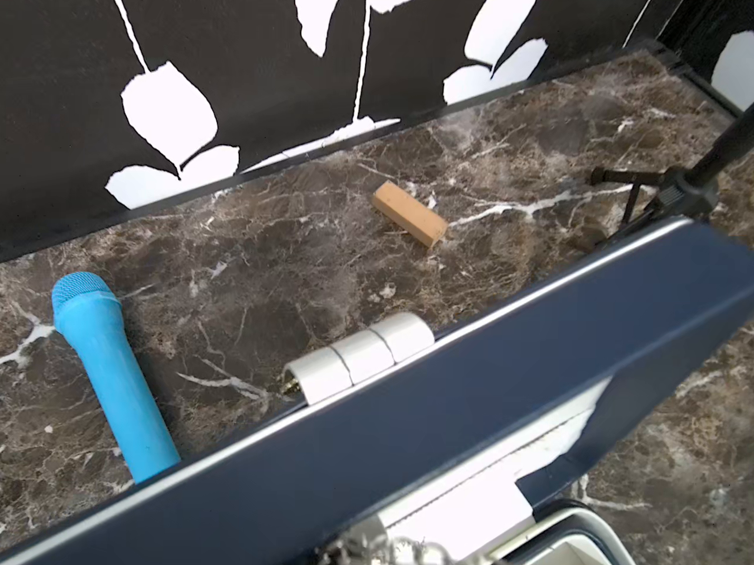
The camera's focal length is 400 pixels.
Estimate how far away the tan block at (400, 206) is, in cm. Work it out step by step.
Physical size ≈ 7.7 cm
Endpoints: (377, 188), (441, 238)
Apparent size = √((441 − 377)² + (238 − 188)²) = 81 px
Depth = focal length × physical size ÷ apparent size = 400 × 7.7 ÷ 81 = 38.0 cm
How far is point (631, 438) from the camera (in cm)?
30.1
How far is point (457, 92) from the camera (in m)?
0.460
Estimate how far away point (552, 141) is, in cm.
42.4
